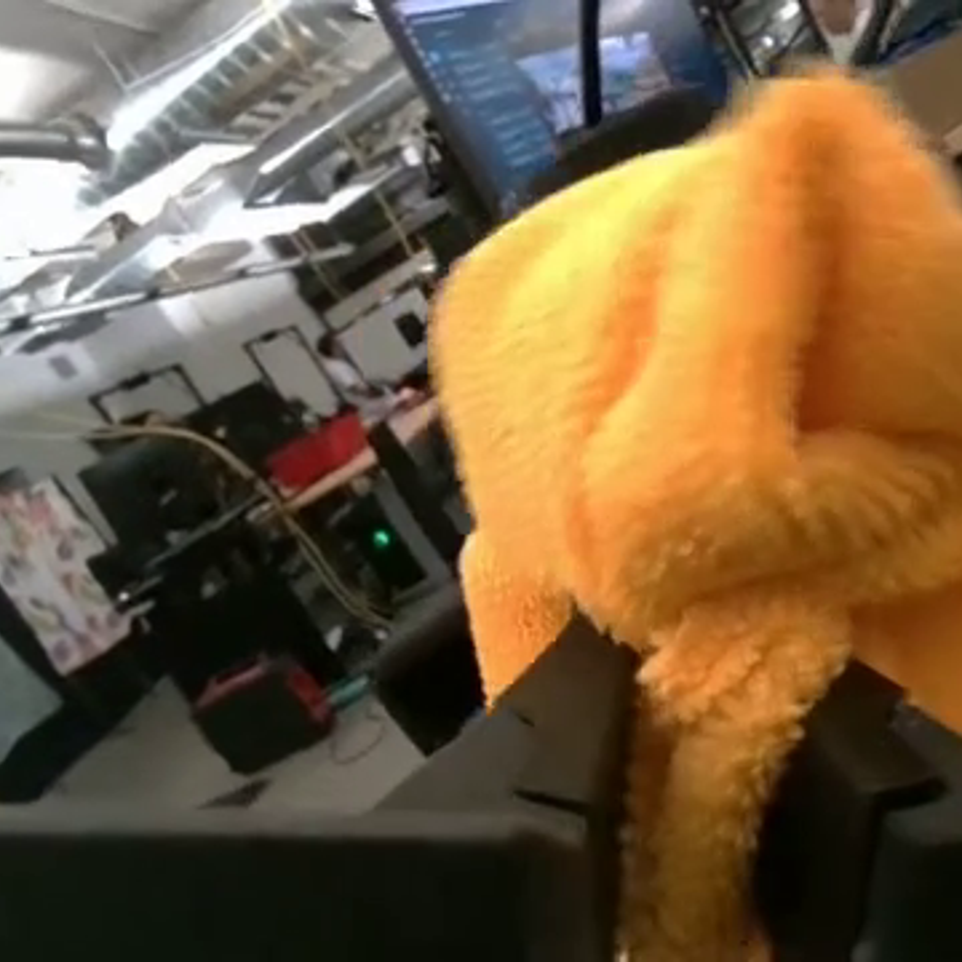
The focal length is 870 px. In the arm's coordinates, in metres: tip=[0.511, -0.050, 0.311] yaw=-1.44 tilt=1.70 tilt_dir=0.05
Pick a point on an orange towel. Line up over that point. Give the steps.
Orange towel: at (720, 706)
Going straight down, the gripper lands at: (685, 640)
Error right in the picture ~ 0.003 m
Error up in the picture ~ -0.030 m
Picture right, in the arm's axes = (cos(yaw), sin(yaw)) = (cos(-1.44), sin(-1.44)) = (0.130, -0.991)
Picture up, in the arm's axes = (-sin(yaw), cos(yaw)) = (0.991, 0.130)
Move = error right * picture right + error up * picture up = 0.003 * (0.130, -0.991) + (-0.030) * (0.991, 0.130) = (-0.029, -0.007) m
Target = tip + move = (0.511, -0.050) + (-0.029, -0.007) = (0.482, -0.057) m
Length of the move = sqrt((-0.029)**2 + (-0.007)**2) = 0.030 m
Lined up to begin with (within 0.02 m)? 0.030 >= 0.02, so no
